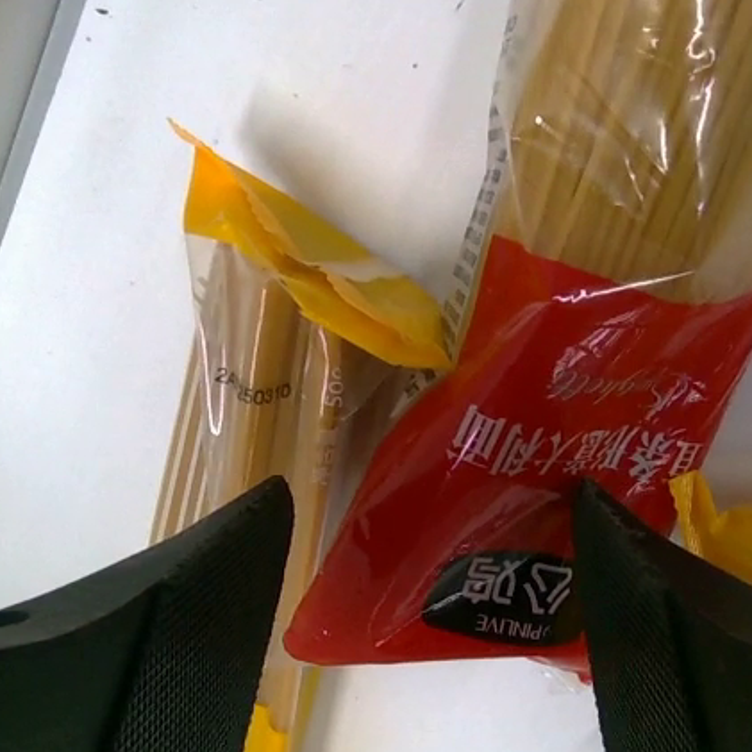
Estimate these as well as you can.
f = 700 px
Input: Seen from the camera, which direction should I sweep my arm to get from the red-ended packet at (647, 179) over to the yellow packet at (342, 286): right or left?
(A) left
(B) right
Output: (A)
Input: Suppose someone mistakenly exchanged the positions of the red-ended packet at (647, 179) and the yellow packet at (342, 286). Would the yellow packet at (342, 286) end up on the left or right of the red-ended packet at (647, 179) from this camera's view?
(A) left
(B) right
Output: (B)
